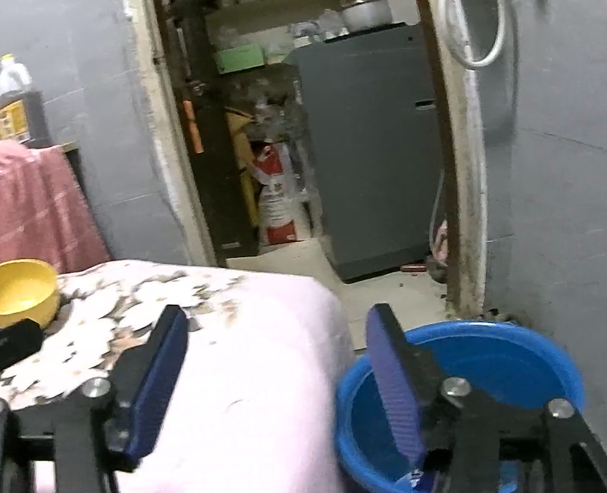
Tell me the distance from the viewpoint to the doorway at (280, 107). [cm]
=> ~168.3 centimeters
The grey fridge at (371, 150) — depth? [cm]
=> ~120.6 centimeters
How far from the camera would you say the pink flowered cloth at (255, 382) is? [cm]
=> ~33.0 centimeters
